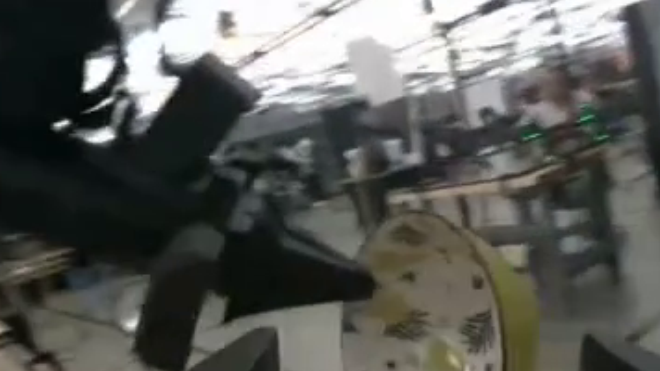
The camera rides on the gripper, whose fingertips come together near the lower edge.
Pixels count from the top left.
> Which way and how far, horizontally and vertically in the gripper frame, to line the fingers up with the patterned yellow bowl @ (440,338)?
2.4 cm right / 9.1 cm down.
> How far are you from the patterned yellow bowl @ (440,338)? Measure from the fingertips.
21.0 cm.
